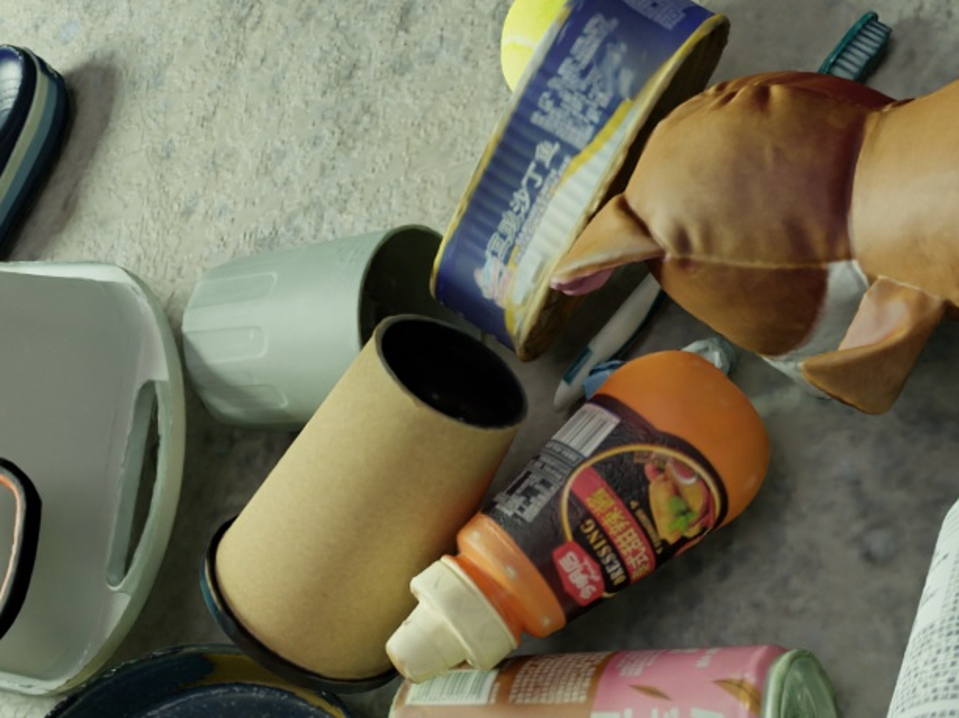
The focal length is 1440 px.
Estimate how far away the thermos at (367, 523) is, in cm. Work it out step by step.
Edge pixels: (448, 323), (269, 668)
Physical span across the view: about 14.6 cm
Span in pixels = sqrt((448 - 269)^2 + (668 - 323)^2) = 389 px
Distance = focal length * physical span / span in pixels = 1440 * 14.6 / 389 = 54.0 cm
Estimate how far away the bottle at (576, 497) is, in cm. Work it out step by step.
Edge pixels: (412, 682), (723, 371)
Physical span across the view: about 15.3 cm
Span in pixels = sqrt((723 - 412)^2 + (682 - 371)^2) = 440 px
Distance = focal length * physical span / span in pixels = 1440 * 15.3 / 440 = 50.1 cm
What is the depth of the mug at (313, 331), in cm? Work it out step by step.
Edge pixels: (181, 337), (438, 250)
Physical span across the view: about 11.6 cm
Span in pixels = sqrt((438 - 181)^2 + (337 - 250)^2) = 271 px
Distance = focal length * physical span / span in pixels = 1440 * 11.6 / 271 = 61.6 cm
